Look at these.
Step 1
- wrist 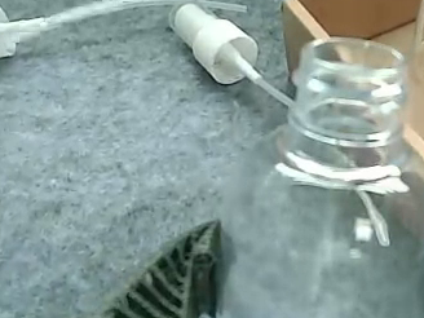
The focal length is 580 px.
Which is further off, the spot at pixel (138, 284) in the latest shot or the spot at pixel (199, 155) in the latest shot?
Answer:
the spot at pixel (199, 155) in the latest shot
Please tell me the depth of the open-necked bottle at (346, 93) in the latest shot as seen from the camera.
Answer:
about 0.098m
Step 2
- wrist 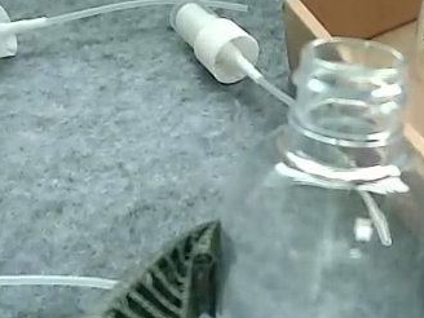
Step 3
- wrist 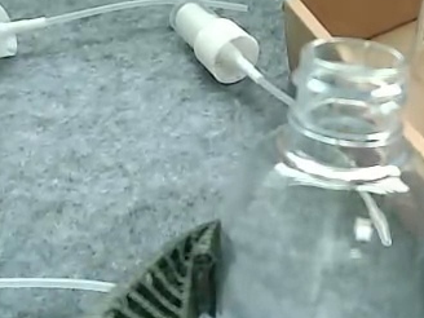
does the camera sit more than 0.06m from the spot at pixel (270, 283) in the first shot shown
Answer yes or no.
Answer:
yes
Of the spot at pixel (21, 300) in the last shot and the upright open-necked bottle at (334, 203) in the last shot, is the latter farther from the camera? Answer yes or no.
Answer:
no
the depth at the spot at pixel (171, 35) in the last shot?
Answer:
about 0.273m
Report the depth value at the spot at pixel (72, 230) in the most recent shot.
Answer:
about 0.218m
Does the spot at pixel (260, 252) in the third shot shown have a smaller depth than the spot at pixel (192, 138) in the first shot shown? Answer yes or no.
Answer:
yes
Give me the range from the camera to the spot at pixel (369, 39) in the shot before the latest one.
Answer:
about 0.253m
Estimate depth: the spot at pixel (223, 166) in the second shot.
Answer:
about 0.225m
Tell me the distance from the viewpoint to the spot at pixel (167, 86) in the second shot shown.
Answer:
about 0.254m
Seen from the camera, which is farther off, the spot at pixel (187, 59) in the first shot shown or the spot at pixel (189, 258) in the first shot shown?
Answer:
the spot at pixel (187, 59) in the first shot shown
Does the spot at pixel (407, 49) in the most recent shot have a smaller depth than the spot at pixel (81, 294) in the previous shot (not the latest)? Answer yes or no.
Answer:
no
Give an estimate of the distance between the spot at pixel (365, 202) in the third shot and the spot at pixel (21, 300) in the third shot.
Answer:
about 0.142m
